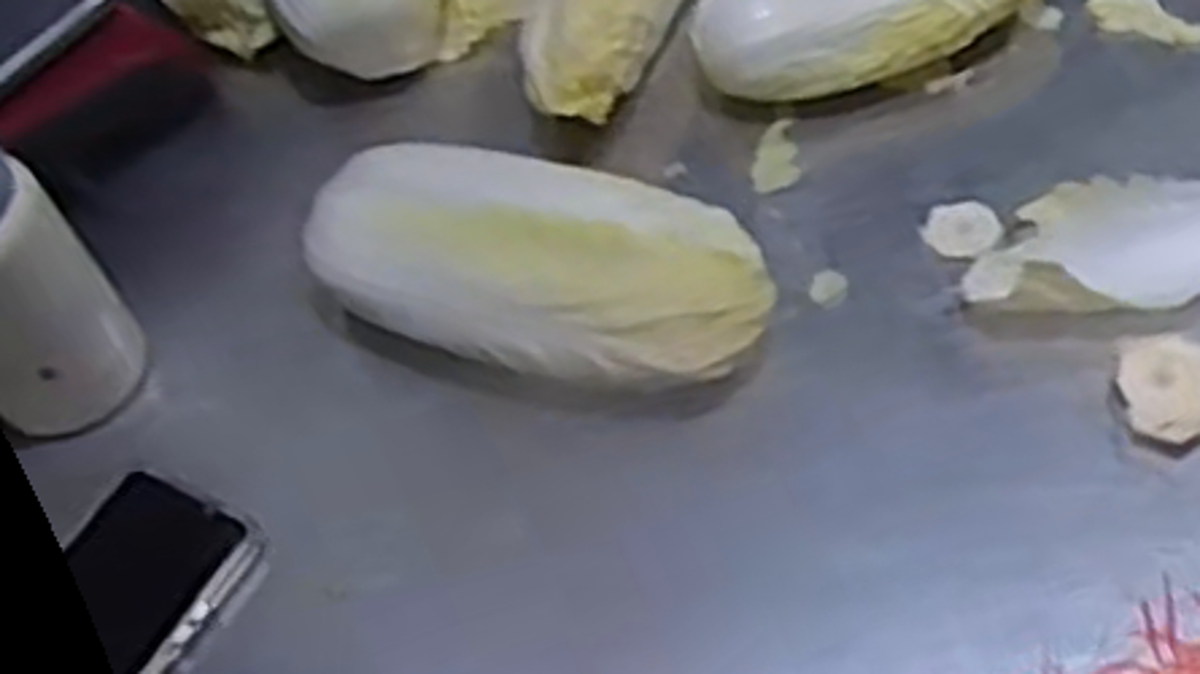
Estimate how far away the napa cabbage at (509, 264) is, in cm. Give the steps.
Opposite edges: (307, 223), (770, 315)
Physical size ≈ 23.1 cm
Size in pixels = √((770 - 307)² + (315 - 223)²) = 472 px
Focal length ≈ 1660 px
Distance from the camera = focal length × physical size / size in pixels = 1660 × 23.1 / 472 = 81.2 cm
